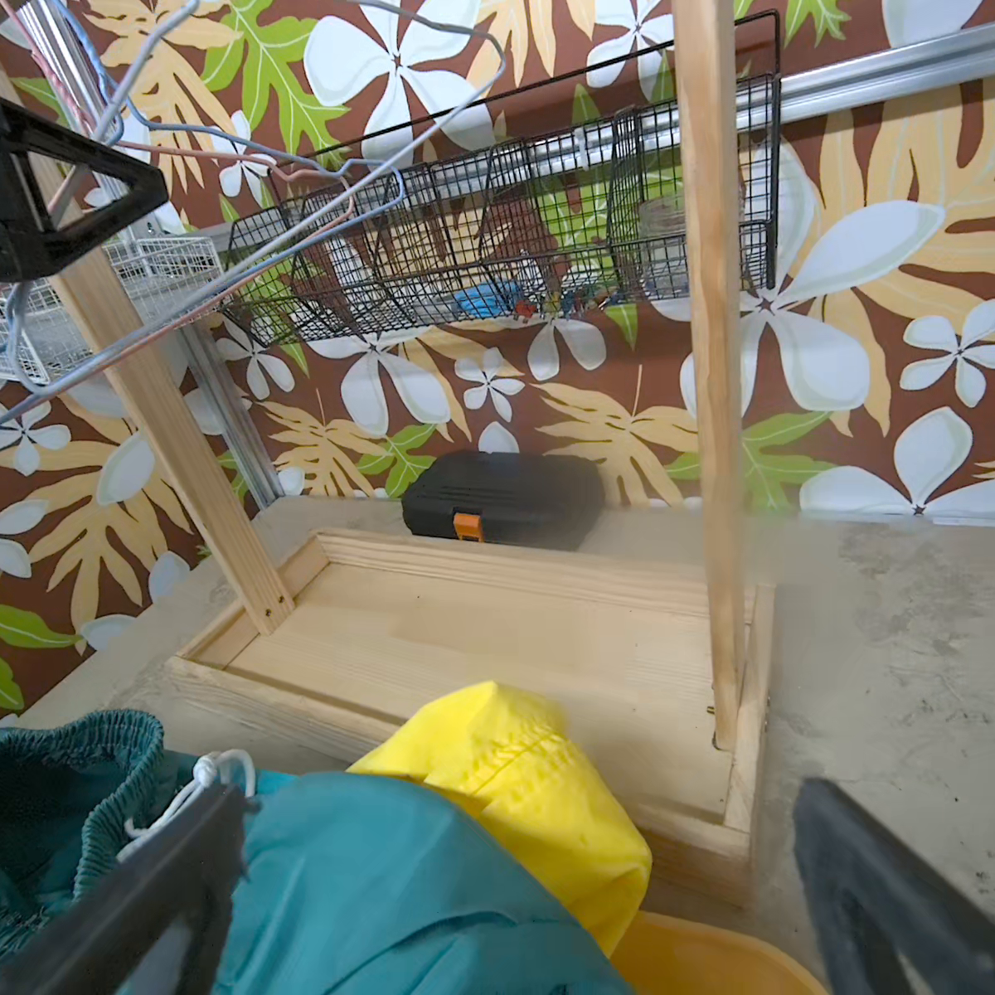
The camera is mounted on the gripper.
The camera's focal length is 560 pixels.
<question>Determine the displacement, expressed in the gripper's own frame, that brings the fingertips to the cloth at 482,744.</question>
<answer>Left: 19 millimeters, then down: 151 millimeters, then forward: 145 millimeters</answer>
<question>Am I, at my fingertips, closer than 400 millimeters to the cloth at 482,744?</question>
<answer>Yes</answer>
